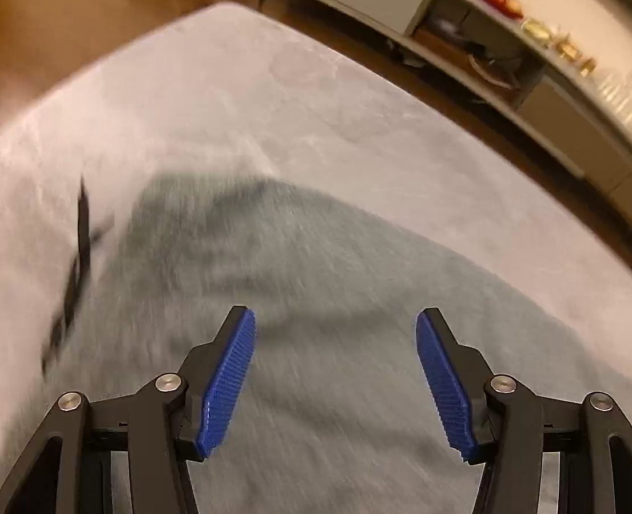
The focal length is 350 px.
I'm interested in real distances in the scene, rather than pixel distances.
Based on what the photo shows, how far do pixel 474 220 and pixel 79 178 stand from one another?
325 millimetres

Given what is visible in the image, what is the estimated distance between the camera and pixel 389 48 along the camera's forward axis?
4.349 ft

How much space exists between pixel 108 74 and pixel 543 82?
1301 millimetres

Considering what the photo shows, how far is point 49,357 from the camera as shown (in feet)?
0.49

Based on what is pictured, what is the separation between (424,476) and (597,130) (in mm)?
1394

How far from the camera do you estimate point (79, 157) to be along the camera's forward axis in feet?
0.68

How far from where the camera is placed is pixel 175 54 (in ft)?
0.93

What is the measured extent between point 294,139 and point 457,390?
0.797ft

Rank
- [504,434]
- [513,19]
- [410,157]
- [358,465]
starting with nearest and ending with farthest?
1. [504,434]
2. [358,465]
3. [410,157]
4. [513,19]

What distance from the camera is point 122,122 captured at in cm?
23.1

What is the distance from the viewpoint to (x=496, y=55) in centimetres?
113.6

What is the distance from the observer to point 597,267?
349 millimetres

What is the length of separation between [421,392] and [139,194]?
22.2 centimetres

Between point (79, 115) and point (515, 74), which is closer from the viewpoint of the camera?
point (79, 115)

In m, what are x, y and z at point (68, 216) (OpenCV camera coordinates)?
(-0.161, -0.022, 0.188)

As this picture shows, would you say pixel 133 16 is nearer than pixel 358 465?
No

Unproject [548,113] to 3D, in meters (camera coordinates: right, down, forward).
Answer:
(0.861, -0.516, 1.031)

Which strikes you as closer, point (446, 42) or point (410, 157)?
point (410, 157)

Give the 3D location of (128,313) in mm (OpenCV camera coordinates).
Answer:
(-101, 32, 172)

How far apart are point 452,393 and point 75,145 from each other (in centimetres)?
27.3

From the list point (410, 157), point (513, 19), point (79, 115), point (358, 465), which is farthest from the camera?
point (513, 19)

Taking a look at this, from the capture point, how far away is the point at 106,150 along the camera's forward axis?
216 mm

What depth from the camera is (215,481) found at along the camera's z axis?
0.503ft
